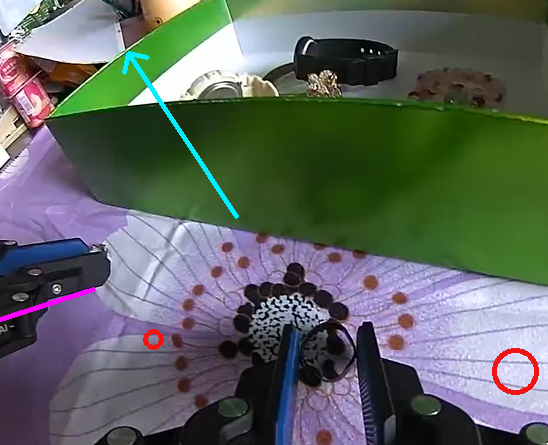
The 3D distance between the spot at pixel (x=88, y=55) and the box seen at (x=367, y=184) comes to 42 centimeters.
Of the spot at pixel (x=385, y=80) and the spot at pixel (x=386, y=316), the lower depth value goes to the spot at pixel (x=386, y=316).
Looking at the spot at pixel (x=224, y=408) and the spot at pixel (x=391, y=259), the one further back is the spot at pixel (x=391, y=259).
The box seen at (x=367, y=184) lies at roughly 12 centimeters from the camera.
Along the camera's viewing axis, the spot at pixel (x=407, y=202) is 12 centimeters out.
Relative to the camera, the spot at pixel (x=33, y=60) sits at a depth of 38 centimeters.
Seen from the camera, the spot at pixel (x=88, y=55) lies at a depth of 38 centimeters.
